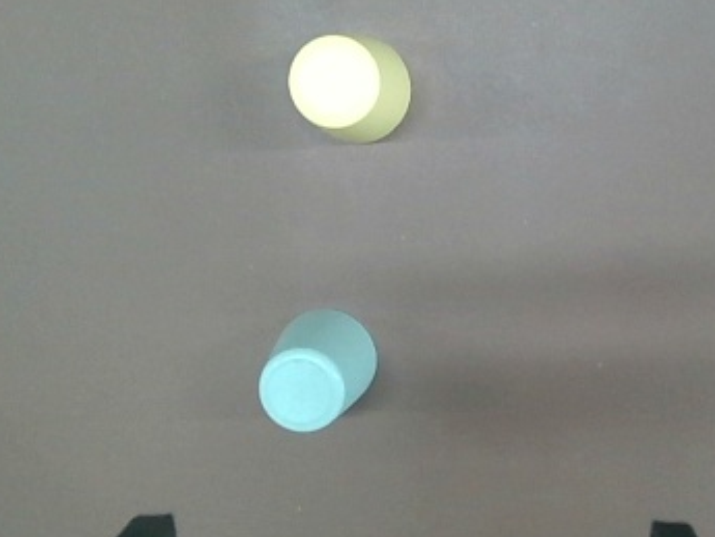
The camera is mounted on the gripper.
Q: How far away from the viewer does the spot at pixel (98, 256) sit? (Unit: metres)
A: Looks like 0.632 m.
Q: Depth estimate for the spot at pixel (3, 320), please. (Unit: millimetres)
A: Approximately 655 mm.
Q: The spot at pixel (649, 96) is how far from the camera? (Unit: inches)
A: Around 21.1 in.
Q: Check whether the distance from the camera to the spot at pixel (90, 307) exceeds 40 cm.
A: yes
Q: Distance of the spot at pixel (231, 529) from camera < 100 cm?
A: yes
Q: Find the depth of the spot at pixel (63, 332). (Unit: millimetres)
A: Maybe 647 mm.
